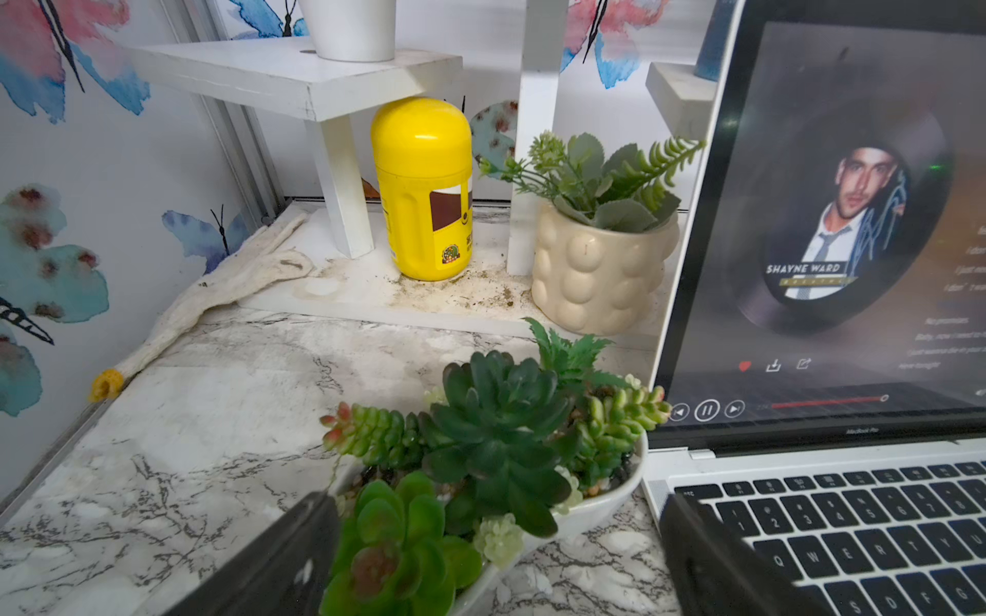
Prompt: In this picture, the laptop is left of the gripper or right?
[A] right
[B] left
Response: A

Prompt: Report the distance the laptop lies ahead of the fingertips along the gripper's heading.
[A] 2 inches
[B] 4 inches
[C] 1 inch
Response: B

